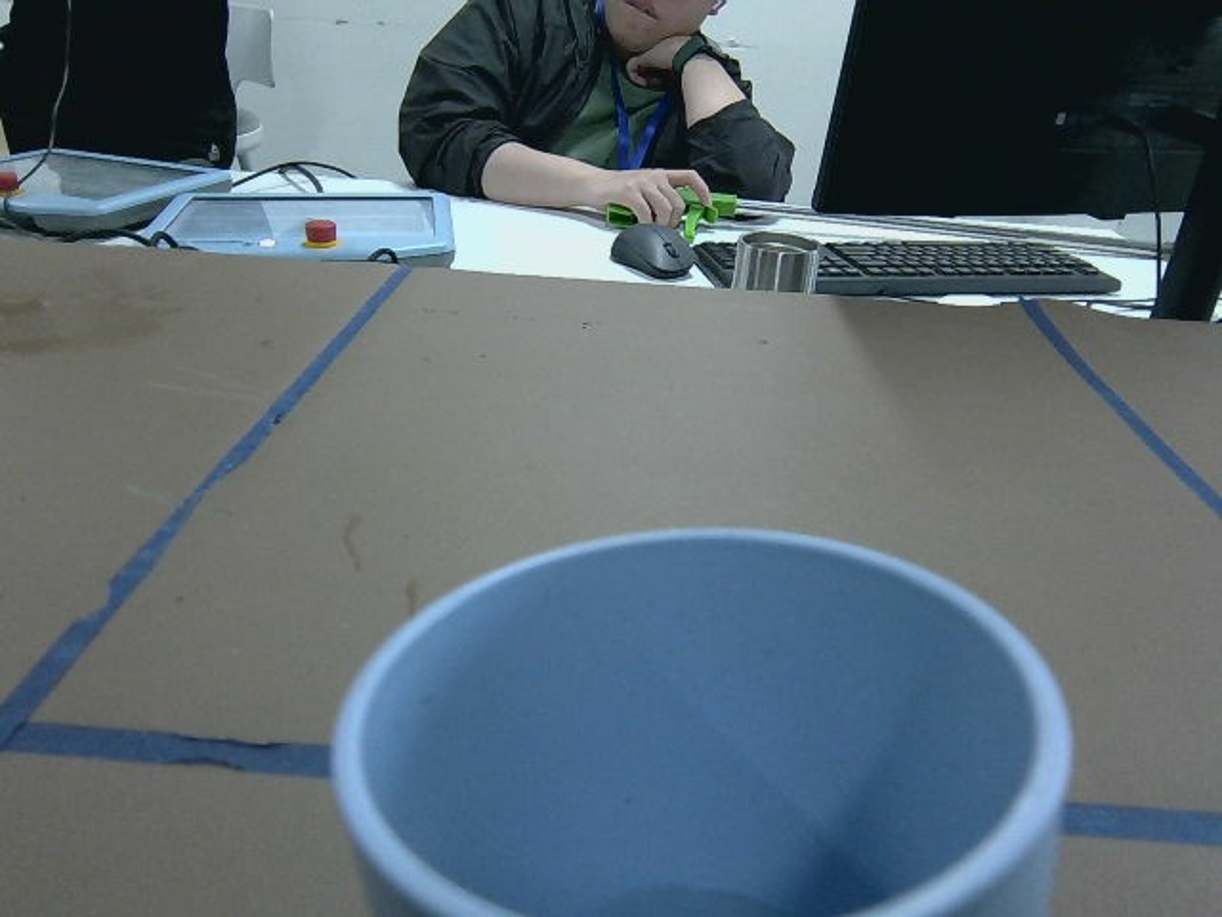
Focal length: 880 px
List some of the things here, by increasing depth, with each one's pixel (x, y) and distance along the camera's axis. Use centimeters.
- metal cup: [764, 260], 60.2 cm
- black computer monitor: [944, 107], 60.8 cm
- light blue control box: [413, 226], 92.2 cm
- black computer mouse: [657, 251], 92.6 cm
- black keyboard: [905, 268], 93.2 cm
- light blue control box: [60, 190], 95.8 cm
- white chair: [251, 27], 166.7 cm

